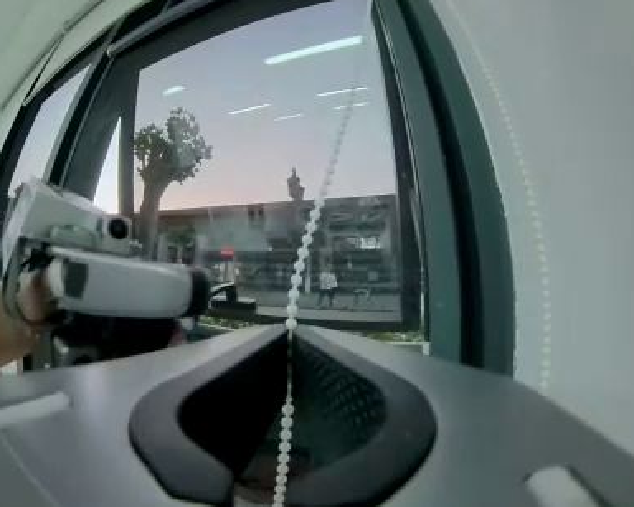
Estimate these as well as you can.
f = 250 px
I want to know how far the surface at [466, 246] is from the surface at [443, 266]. 3.1 cm
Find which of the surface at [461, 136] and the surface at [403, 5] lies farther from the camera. the surface at [403, 5]
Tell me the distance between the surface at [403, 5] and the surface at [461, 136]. 27.0 cm
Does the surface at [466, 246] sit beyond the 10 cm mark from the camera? yes
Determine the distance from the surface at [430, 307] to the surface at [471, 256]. 6.2 cm
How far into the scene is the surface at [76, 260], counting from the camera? 10.0 cm
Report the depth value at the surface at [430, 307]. 23.6 cm
